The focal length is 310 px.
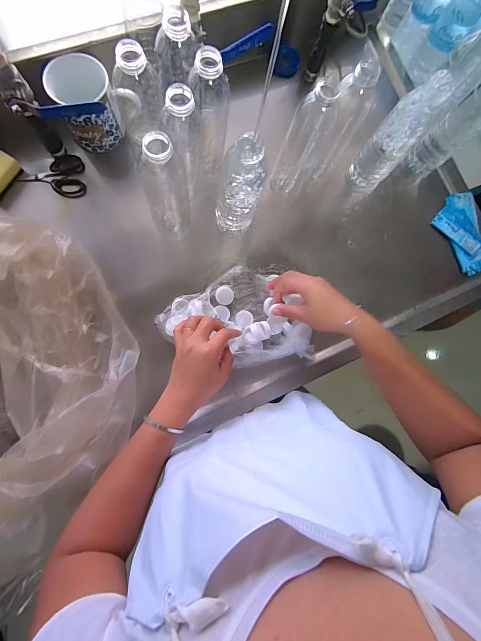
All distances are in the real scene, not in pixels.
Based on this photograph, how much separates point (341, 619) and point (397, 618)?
0.03 metres

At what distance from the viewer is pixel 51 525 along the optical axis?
16.99 inches

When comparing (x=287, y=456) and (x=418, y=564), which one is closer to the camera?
(x=418, y=564)

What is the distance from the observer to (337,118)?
460 millimetres

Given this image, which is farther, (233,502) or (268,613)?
(233,502)

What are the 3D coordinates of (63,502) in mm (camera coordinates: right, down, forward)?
(-247, 254, 434)

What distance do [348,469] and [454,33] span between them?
0.75m

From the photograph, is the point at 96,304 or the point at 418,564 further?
the point at 96,304

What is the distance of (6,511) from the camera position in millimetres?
423

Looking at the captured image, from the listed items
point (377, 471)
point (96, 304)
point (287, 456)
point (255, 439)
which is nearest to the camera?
point (377, 471)

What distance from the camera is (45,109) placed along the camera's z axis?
40.9 cm

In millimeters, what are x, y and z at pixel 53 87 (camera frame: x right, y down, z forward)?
(-275, -343, 457)

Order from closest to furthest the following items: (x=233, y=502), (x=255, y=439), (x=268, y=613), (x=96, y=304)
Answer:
1. (x=268, y=613)
2. (x=233, y=502)
3. (x=255, y=439)
4. (x=96, y=304)

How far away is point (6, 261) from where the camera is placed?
1.425 feet

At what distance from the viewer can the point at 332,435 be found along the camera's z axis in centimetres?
32.2

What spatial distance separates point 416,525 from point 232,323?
1.166 ft

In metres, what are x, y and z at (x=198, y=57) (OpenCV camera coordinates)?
(-0.050, -0.313, 0.370)

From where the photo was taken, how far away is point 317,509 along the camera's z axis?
239 mm

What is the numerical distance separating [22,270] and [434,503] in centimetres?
57.9

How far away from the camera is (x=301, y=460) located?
11.51 inches

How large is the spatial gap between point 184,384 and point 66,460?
0.668 feet

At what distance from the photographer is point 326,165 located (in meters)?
0.58

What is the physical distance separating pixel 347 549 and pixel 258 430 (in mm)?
181
